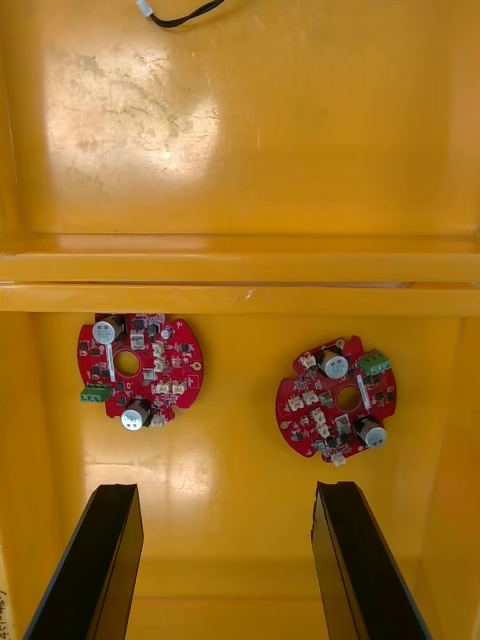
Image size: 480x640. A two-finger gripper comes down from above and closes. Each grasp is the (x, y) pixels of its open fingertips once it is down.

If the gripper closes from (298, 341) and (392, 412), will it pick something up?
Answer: Yes

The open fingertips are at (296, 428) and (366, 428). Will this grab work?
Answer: No

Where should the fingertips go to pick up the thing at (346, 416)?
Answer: [[268, 409], [391, 411]]

